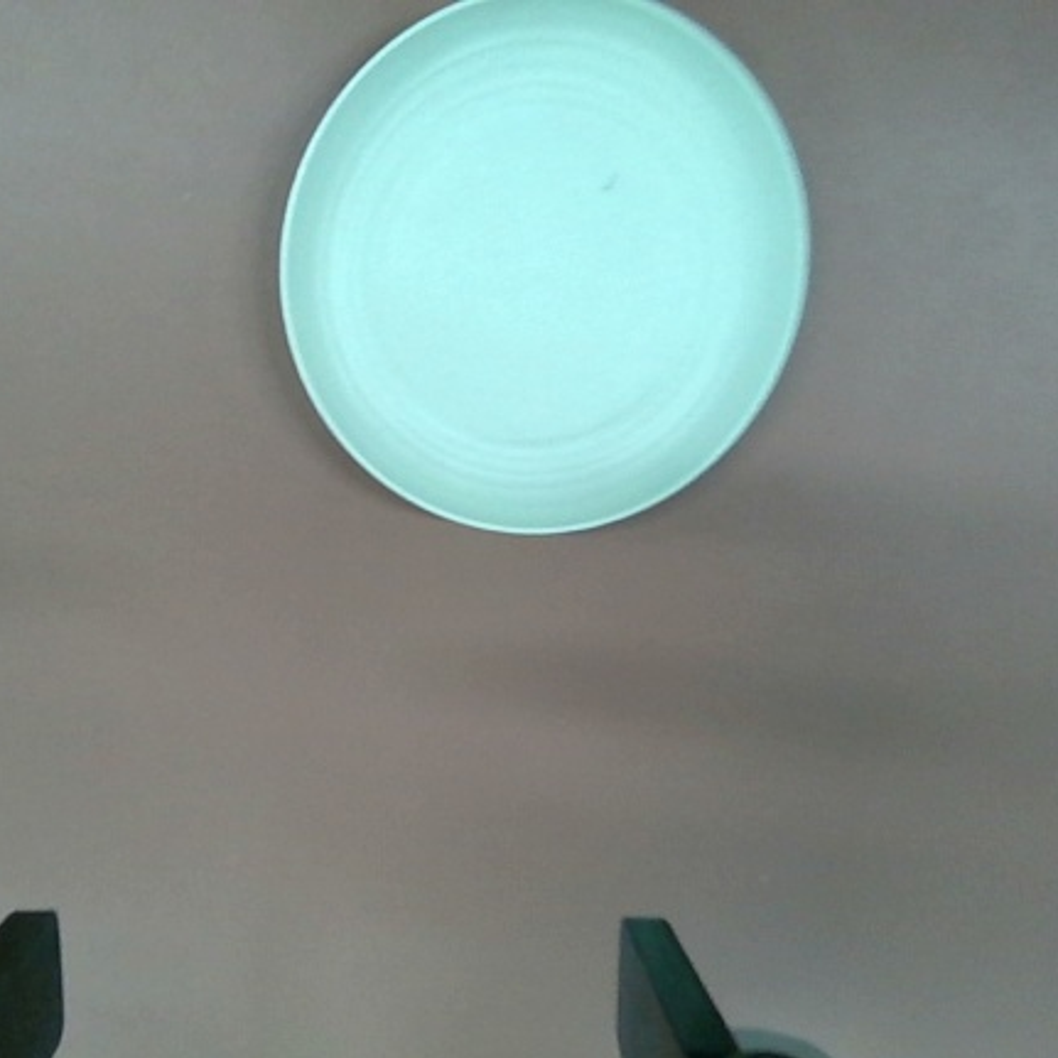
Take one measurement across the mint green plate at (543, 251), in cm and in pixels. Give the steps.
True span ≈ 22.7 cm
Opposite edges: (281, 266), (806, 266)
Apparent span = 806 − 281 = 525 px
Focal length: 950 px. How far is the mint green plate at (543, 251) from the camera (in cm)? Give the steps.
Depth = focal length × true span ÷ apparent span = 950 × 22.7 ÷ 525 = 41.1 cm
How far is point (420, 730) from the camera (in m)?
0.509
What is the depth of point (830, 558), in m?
0.471
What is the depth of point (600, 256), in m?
0.424
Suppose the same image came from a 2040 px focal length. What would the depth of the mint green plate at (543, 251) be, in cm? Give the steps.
Depth = focal length × true span ÷ apparent span = 2040 × 22.7 ÷ 525 = 88.2 cm
